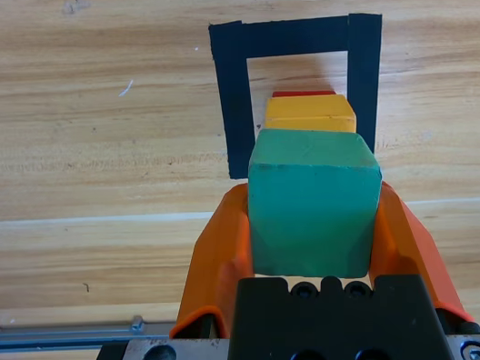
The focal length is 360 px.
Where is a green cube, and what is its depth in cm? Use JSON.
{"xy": [315, 180], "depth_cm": 11.0}
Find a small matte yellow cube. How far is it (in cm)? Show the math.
Pixel: (318, 112)
Edge pixels: (266, 109), (353, 114)
Size in the image = sqrt((353 - 266)^2 + (114 - 109)^2) = 87 px
Actual size: about 4.2 cm
Depth = focal length * actual size / size in the image = 360 * 4.2 / 87 = 17.4 cm
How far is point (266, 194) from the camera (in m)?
0.111
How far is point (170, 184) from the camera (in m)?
0.260
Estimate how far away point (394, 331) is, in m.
0.066
